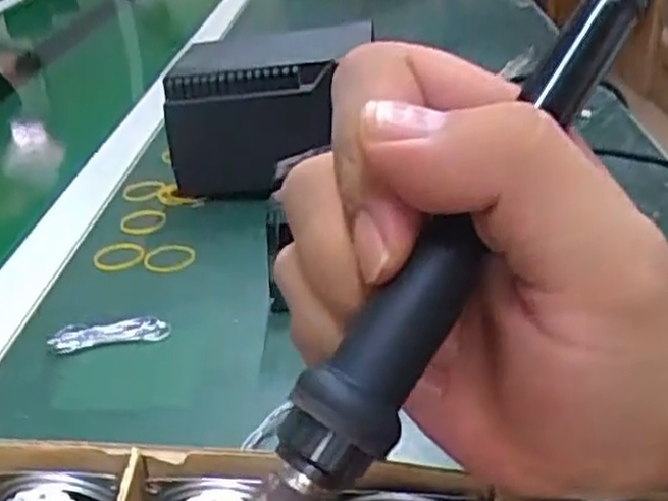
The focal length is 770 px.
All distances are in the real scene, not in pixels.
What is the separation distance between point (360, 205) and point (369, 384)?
0.036 metres

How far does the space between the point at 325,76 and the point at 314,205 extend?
1.122 ft

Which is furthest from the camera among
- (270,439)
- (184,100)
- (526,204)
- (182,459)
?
(184,100)

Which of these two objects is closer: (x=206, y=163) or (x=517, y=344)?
(x=517, y=344)

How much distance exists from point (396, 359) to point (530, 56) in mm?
568

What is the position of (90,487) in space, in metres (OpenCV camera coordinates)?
(-0.076, 0.074, 0.231)

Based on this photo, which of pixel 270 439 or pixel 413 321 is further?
pixel 270 439

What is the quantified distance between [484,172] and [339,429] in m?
0.055

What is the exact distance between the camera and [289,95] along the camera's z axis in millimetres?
508

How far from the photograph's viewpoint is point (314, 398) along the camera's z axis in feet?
0.486

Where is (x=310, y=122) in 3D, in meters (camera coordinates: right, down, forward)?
(-0.016, -0.083, 0.524)

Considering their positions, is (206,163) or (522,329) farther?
(206,163)

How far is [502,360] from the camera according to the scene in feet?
0.560

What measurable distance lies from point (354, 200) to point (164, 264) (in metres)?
0.323

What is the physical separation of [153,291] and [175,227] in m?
0.082

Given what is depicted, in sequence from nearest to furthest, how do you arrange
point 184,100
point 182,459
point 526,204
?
point 526,204 < point 182,459 < point 184,100

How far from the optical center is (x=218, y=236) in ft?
1.670

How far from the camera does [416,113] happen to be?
0.500ft

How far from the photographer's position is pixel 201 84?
0.496 m

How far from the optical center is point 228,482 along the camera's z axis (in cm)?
22.5

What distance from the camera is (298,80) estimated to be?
49.9 cm

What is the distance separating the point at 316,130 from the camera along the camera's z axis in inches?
20.85

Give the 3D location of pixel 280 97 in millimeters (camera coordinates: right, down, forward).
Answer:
(-35, -97, 507)
